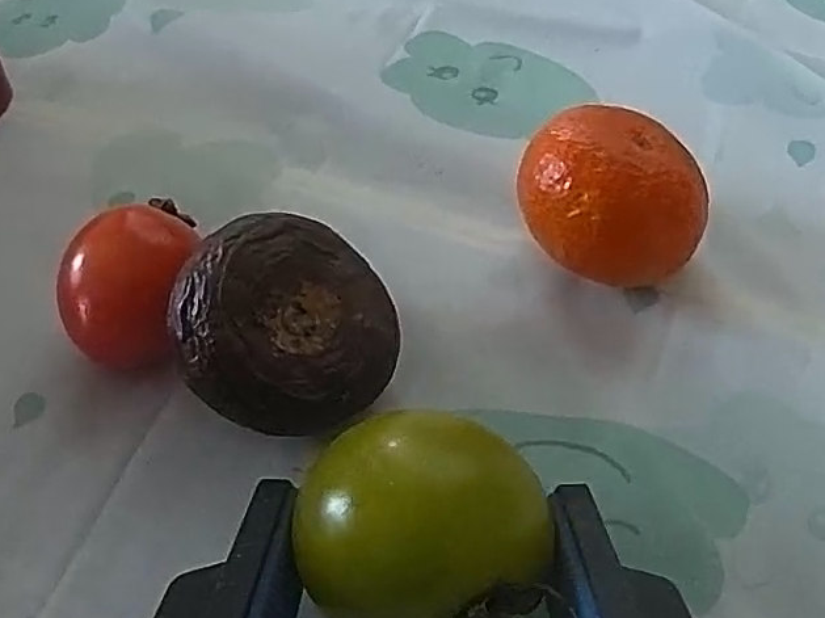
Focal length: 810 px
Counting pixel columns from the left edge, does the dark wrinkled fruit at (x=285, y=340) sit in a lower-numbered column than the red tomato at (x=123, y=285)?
no
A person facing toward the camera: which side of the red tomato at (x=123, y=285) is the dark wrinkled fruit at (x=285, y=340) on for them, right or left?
left
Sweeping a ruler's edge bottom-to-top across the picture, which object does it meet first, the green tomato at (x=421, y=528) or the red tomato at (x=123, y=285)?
the green tomato
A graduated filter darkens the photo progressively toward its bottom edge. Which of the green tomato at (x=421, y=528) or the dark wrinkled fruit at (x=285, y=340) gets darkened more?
the green tomato
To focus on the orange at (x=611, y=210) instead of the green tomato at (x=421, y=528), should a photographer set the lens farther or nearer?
farther
